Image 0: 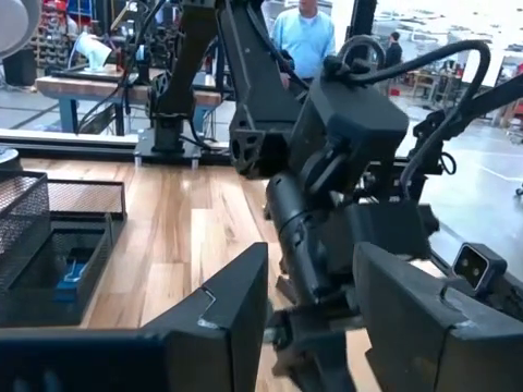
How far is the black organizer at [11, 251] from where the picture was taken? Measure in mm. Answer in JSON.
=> {"answer_mm": 327}
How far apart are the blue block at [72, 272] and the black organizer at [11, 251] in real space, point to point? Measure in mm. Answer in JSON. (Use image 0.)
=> {"answer_mm": 63}
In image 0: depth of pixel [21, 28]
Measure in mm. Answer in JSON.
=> {"answer_mm": 502}
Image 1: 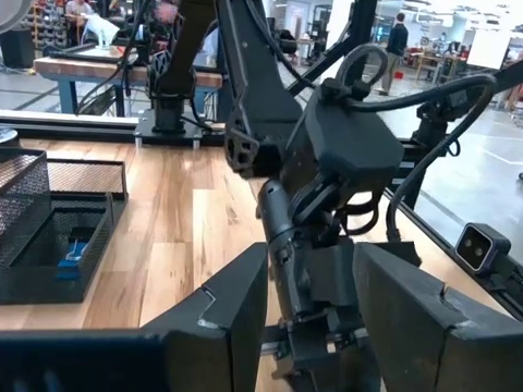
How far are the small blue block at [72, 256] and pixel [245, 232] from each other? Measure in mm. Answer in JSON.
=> {"answer_mm": 192}
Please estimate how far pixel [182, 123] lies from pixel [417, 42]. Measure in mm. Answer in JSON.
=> {"answer_mm": 4662}
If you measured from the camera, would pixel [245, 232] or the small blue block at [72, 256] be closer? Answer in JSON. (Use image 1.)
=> {"answer": "small blue block at [72, 256]"}
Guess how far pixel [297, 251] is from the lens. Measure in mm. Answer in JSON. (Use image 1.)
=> {"answer_mm": 241}
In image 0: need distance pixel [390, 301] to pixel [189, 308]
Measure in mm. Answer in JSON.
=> {"answer_mm": 45}
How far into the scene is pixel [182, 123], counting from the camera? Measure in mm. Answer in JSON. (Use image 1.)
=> {"answer_mm": 737}
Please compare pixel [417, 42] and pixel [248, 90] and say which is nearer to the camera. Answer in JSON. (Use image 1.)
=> {"answer": "pixel [248, 90]"}
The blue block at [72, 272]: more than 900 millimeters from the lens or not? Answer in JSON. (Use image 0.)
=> {"answer": false}
